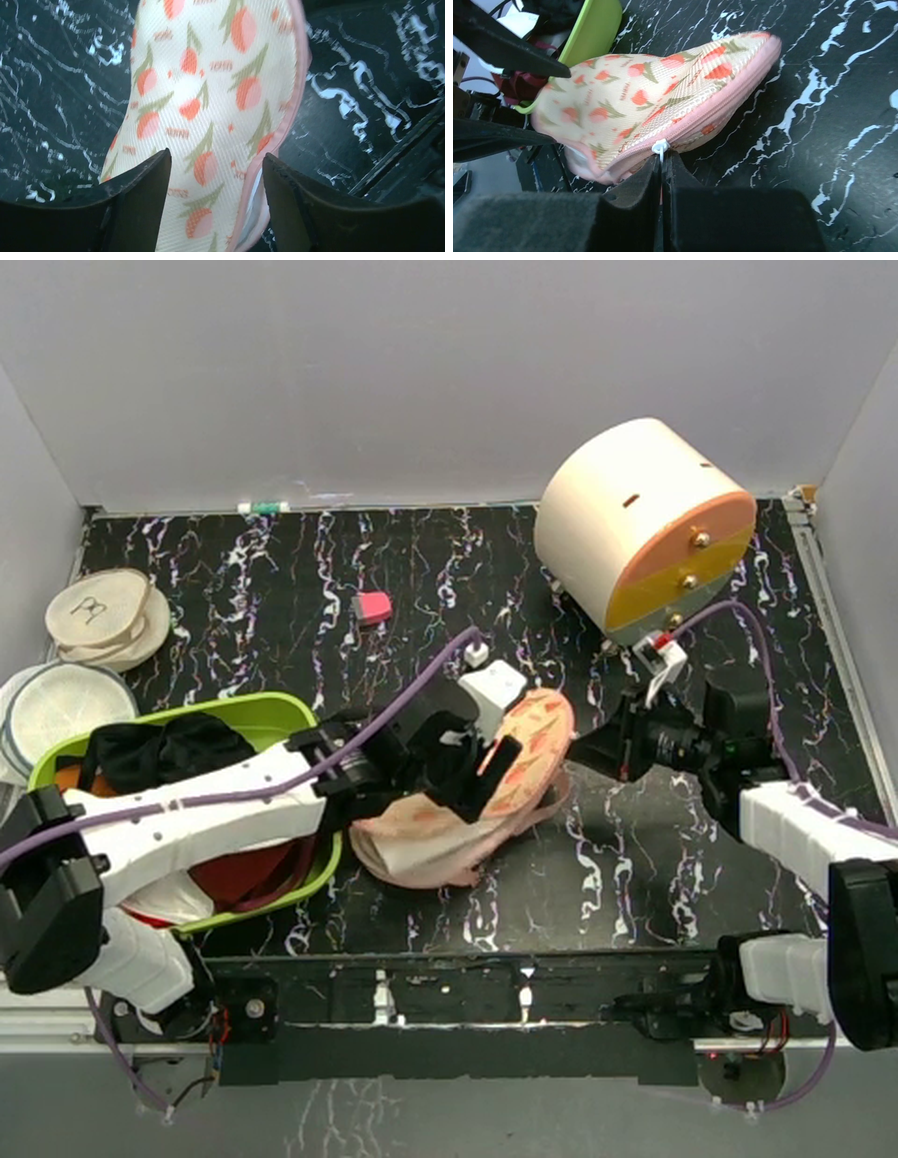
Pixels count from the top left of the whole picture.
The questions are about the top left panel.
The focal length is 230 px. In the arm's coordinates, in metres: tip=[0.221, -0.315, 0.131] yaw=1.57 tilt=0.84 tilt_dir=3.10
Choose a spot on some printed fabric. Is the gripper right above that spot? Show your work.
Printed fabric: at (209, 78)
Going straight down, the gripper lands at: (214, 148)
Error right in the picture: about -0.004 m
Error up in the picture: about 0.059 m
Picture right, in the arm's axes = (cos(yaw), sin(yaw)) = (cos(1.57), sin(1.57)) = (0.001, 1.000)
Picture up, in the arm's axes = (-sin(yaw), cos(yaw)) = (-1.000, 0.001)
Move = error right * picture right + error up * picture up = -0.004 * (0.001, 1.000) + 0.059 * (-1.000, 0.001) = (-0.059, -0.004) m
New position = tip + move = (0.221, -0.315) + (-0.059, -0.004) = (0.162, -0.319) m
Distance to move = sqrt((-0.059)^2 + (-0.004)^2) = 0.059 m
Lined up (within 0.02 m)? 0.059 >= 0.02, so no
